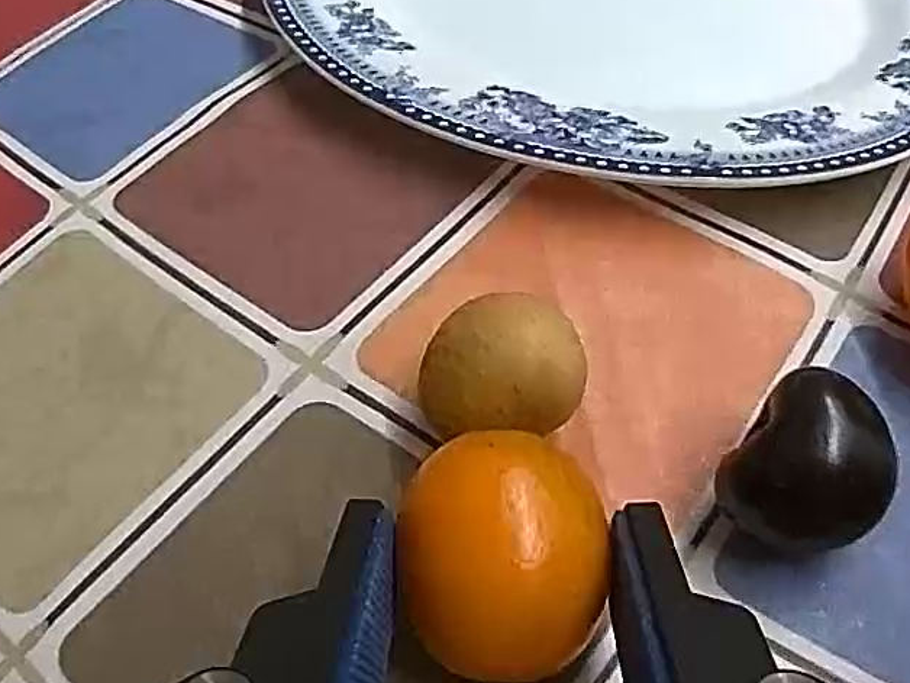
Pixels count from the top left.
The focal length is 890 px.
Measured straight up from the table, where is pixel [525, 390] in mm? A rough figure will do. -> 19
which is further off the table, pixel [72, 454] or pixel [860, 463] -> pixel [860, 463]
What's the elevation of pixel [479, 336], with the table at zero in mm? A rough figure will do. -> 22
